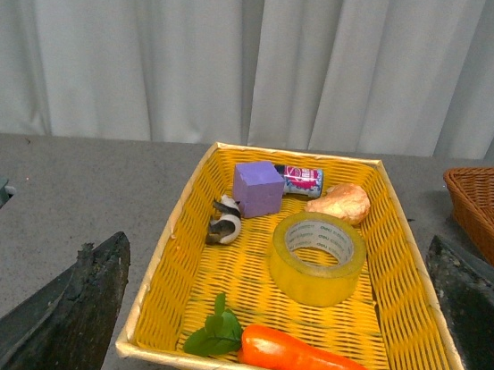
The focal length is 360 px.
If we only count the gripper's forward direction, how far is the basket seen at column 390, row 327 from the fingertips (centimeters)?
17.0 cm
Horizontal alignment with the tape requires moving which way, left or right?
right
Which way, and how far, should the hand shift sideways to be centered on the basket seen at column 390, row 327 (centimeters)?
right by 14.9 cm
How much up or down, in gripper terms, separates the jaws' aim from the tape (centimeters)?
down by 22.4 cm
